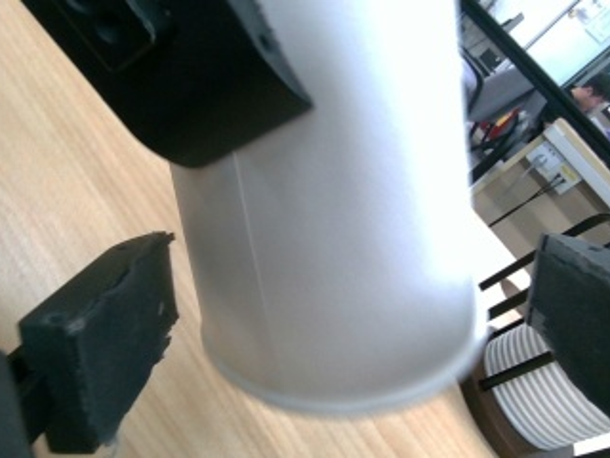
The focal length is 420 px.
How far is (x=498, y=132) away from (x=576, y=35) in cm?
156.1

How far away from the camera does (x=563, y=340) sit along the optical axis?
0.086 metres

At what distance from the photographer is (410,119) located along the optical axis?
0.069 meters

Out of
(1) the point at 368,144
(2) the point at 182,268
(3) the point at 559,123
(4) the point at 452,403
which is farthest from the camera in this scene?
(3) the point at 559,123

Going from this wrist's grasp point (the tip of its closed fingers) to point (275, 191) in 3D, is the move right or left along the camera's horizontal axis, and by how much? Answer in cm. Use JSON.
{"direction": "left", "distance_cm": 1.7}

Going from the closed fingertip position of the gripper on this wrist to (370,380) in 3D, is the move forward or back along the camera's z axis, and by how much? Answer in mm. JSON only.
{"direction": "back", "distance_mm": 29}

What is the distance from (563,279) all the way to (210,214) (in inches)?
2.93

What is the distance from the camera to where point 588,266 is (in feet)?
0.267

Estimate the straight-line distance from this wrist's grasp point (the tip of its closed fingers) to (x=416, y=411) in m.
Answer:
0.157

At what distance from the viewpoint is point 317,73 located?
58 mm

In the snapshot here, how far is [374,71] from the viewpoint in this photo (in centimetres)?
6.5

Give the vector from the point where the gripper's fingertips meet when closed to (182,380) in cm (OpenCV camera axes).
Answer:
(-6.0, 5.0, 4.9)

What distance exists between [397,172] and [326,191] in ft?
0.039

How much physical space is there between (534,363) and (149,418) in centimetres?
21.0

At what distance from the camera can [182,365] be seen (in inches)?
6.47

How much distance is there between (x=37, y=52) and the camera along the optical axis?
22.0cm

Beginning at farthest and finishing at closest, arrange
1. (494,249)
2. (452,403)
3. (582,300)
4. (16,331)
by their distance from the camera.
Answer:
1. (494,249)
2. (452,403)
3. (16,331)
4. (582,300)

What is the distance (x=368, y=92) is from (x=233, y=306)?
46mm

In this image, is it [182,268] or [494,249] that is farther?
[494,249]

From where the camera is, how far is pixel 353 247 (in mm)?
66

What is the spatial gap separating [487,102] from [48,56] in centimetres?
339.7

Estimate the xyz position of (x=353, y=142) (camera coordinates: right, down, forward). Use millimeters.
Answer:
(7, -13, 60)

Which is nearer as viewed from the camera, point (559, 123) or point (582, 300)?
point (582, 300)

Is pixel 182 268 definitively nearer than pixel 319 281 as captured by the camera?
No

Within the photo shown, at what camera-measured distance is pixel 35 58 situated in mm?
217

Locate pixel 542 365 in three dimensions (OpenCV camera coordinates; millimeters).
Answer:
(138, 79, 234)

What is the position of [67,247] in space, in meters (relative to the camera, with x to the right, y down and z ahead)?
(-0.094, 0.007, 0.166)
